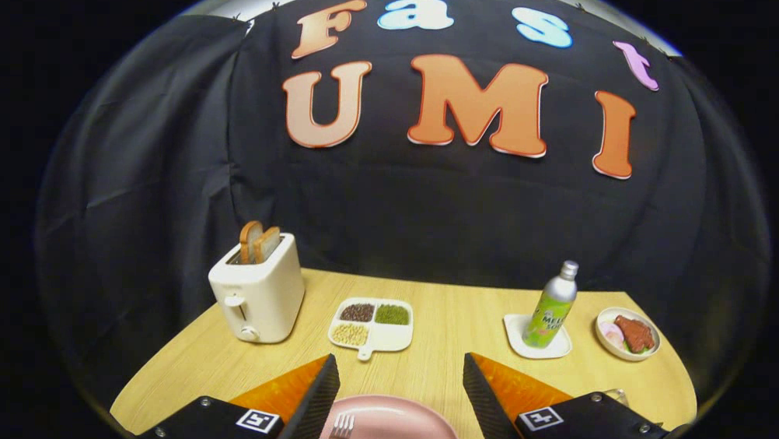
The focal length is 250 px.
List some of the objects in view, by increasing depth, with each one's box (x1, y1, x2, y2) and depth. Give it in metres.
green bottle: [522, 261, 578, 349]; 0.353 m
white toaster: [208, 233, 305, 343]; 0.358 m
bread slice: [240, 220, 264, 264]; 0.405 m
bread slice: [254, 227, 280, 263]; 0.408 m
white divided tray: [327, 297, 414, 361]; 0.441 m
orange letter: [407, 54, 548, 158]; 0.465 m
orange letter: [283, 61, 372, 148]; 0.638 m

